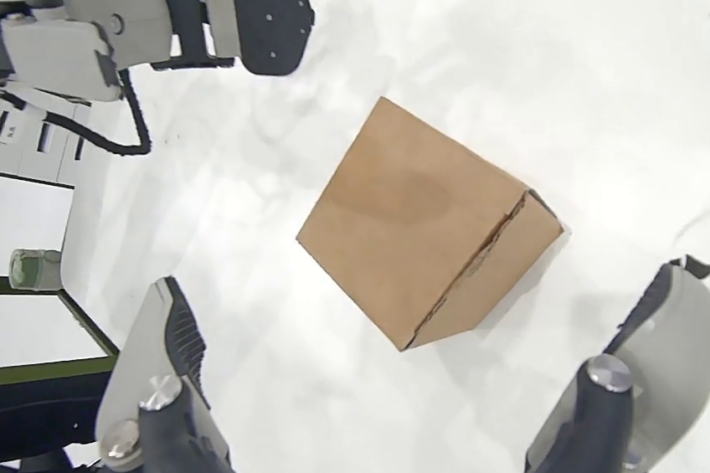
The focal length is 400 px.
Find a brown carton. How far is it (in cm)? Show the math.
Pixel: (423, 230)
Opposite edges: (352, 298), (478, 157)
Apparent span = √((478 - 352)² + (298 - 157)²) = 189 px
True span ≈ 8.0 cm
Depth = focal length × true span / apparent span = 400 × 8.0 / 189 = 16.9 cm
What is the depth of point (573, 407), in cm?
7.4
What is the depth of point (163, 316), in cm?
9.8
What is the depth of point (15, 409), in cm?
63.5
